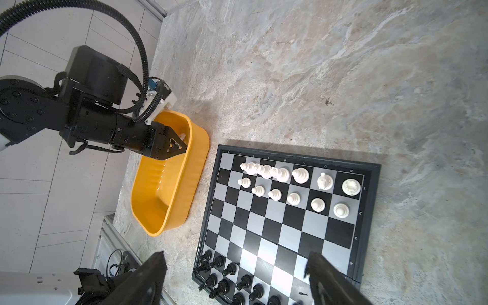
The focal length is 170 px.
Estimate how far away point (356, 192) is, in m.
0.198
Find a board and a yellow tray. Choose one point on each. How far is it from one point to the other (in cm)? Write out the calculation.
Board: at (265, 233), depth ≈ 25.9 cm
Yellow tray: at (166, 179), depth ≈ 45.5 cm
Gap across the image ≈ 23.5 cm
Depth gap = 45.5 − 25.9 = 19.6 cm
Distance = √(gap across the image² + depth gap²) = √(23.5² + 19.6²) = 30.6 cm
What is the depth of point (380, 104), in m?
0.218
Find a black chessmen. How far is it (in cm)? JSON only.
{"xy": [246, 281], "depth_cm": 26.3}
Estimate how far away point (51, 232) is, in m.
0.551
